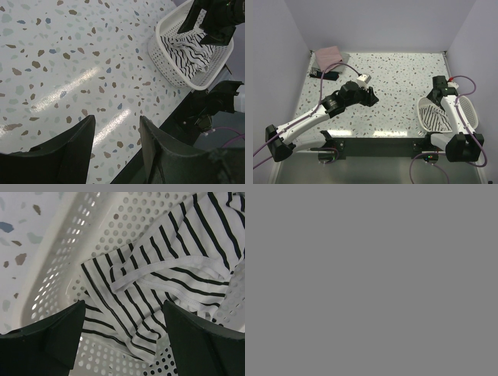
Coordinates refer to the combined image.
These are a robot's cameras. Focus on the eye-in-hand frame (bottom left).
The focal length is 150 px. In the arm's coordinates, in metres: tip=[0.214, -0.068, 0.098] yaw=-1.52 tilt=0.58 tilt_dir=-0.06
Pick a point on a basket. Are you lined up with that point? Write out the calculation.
Basket: pixel (57, 288)
Where the gripper would land: (121, 285)
Error right in the picture ≈ -0.088 m
Error up in the picture ≈ -0.002 m
Picture right, in the arm's axes = (cos(yaw), sin(yaw)) = (cos(-1.52), sin(-1.52)) = (0.051, -0.999)
Picture up, in the arm's axes = (-sin(yaw), cos(yaw)) = (0.999, 0.051)
Move = error right · picture right + error up · picture up = -0.088 · (0.051, -0.999) + (-0.002) · (0.999, 0.051) = (-0.006, 0.088) m
New position = tip + move = (0.214, -0.068) + (-0.006, 0.088) = (0.208, 0.020) m
Length of the move = √((-0.006)² + 0.088²) = 0.088 m
Lined up (within 0.02 m)? 0.088 ≥ 0.02, so no
